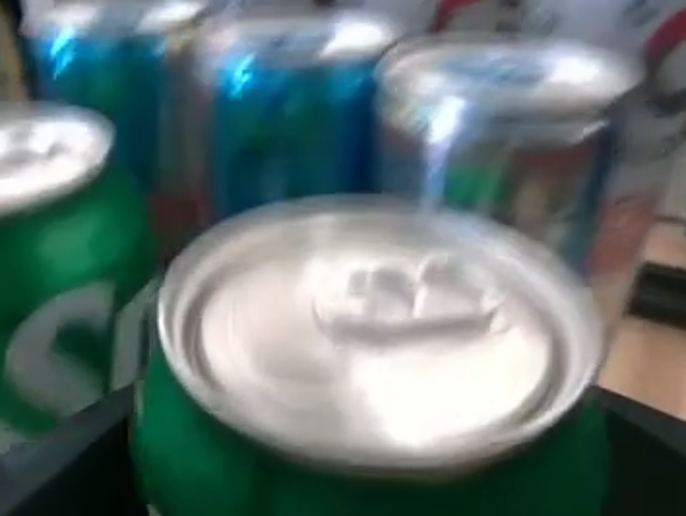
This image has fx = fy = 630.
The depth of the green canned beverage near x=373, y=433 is 6.5 centimetres.
